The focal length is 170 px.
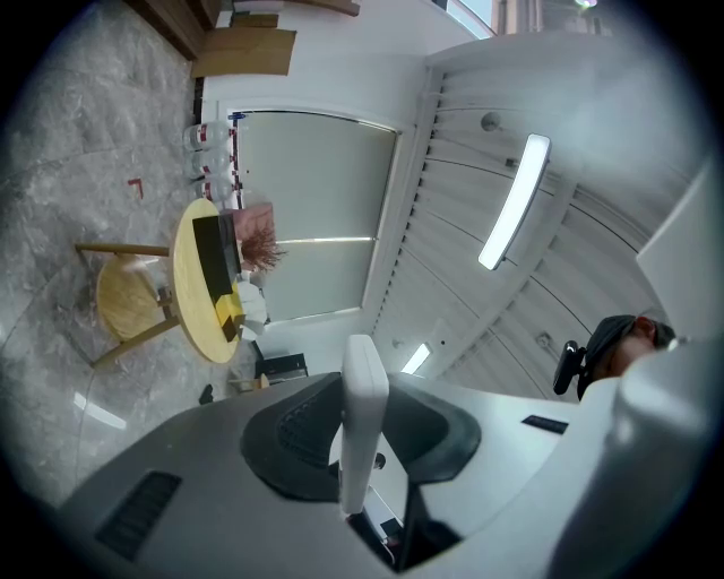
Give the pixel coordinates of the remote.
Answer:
(363, 414)

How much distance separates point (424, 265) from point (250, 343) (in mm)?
3675

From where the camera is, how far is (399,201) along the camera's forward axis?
248.2cm

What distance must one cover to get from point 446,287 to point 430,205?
121.2cm

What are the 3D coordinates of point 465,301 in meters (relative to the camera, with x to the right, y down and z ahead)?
(1.328, 0.130, 1.900)

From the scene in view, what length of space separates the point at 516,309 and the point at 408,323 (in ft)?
6.21

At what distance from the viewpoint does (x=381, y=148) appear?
81.47 inches

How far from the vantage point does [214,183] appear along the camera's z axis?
1.29 meters

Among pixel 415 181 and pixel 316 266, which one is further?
pixel 316 266

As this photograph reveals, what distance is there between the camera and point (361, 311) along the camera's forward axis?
13.223 feet

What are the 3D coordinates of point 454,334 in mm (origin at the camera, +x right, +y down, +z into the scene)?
(1307, 591, 2101)

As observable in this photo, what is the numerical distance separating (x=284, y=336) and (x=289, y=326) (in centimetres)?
31.3

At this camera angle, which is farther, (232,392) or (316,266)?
(316,266)

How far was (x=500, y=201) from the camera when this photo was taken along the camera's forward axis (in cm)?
130.6

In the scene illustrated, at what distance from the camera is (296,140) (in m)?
1.64

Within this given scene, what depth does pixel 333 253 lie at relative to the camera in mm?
2925

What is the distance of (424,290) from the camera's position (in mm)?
2580

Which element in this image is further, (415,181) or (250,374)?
(250,374)
